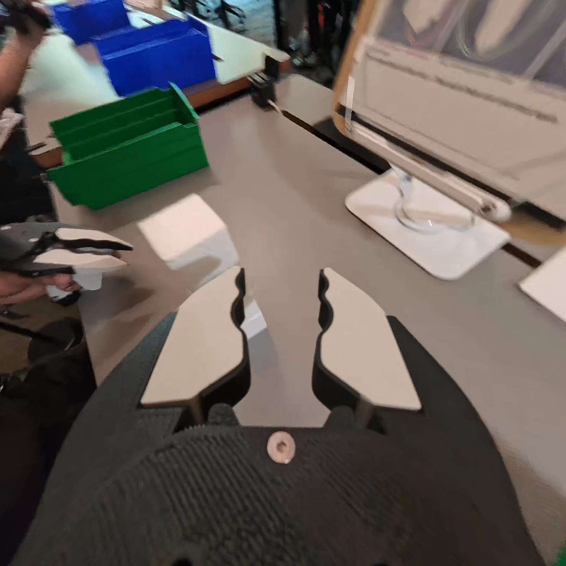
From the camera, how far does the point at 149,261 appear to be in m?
0.418

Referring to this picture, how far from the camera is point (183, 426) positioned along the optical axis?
60 millimetres

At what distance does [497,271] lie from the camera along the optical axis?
34.0 centimetres

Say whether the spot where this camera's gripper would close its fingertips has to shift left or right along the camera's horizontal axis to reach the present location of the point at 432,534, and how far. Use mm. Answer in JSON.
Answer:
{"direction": "right", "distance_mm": 25}

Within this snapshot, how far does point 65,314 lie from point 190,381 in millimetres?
1619

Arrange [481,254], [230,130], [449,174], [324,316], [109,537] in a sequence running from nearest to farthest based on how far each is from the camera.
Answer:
[109,537] < [324,316] < [449,174] < [481,254] < [230,130]

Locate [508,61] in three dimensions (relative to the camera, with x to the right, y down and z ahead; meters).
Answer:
(0.185, -0.182, 0.195)

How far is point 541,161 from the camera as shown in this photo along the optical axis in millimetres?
194

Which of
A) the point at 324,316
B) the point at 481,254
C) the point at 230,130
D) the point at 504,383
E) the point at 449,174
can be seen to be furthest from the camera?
the point at 230,130

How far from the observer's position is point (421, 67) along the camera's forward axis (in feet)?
0.798

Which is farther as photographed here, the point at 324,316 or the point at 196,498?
the point at 324,316

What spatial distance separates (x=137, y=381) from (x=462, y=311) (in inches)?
14.77

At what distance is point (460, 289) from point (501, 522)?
1.171ft

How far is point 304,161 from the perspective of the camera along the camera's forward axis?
0.517 m

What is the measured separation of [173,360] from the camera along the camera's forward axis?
0.241 ft

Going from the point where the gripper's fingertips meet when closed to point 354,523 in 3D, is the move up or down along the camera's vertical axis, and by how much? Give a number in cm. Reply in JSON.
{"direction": "down", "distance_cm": 4.8}

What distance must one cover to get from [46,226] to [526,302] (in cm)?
65.8

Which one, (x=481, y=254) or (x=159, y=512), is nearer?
(x=159, y=512)

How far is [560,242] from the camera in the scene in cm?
20.2

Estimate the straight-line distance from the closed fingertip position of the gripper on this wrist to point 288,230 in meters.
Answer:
0.290

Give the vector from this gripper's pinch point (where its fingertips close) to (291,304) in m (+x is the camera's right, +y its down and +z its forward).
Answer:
(0.013, 0.038, 0.202)

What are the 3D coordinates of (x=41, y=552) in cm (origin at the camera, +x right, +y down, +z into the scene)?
(-4.1, 4.5, 4.0)

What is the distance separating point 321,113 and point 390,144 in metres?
0.426

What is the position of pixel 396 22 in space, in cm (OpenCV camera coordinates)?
(12.0, -27.6, 25.2)

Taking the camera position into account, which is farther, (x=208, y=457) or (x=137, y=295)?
(x=137, y=295)

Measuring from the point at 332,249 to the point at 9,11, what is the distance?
3.464ft

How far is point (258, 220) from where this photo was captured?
0.441 meters
